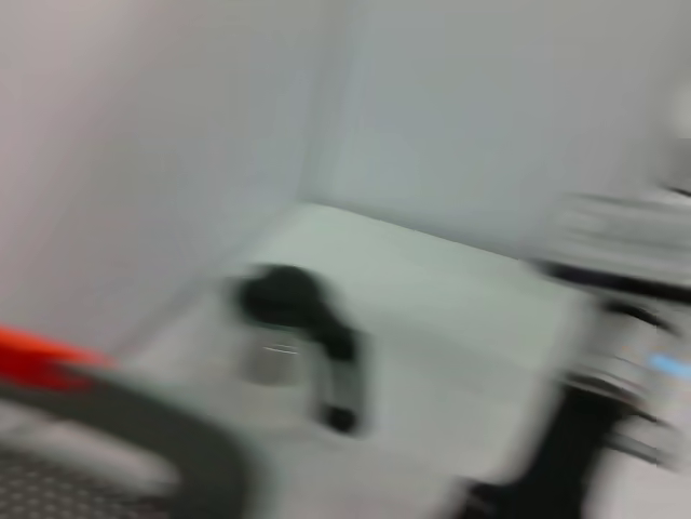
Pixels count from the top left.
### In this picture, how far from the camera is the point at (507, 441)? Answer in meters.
About 0.576 meters.

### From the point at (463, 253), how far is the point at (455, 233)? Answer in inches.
About 1.9 inches.

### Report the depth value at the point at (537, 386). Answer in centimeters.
About 64.7 centimeters.

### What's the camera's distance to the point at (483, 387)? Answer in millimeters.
About 632 millimeters.

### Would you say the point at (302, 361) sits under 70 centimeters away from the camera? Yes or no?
Yes.

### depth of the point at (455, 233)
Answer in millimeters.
About 901 millimeters.

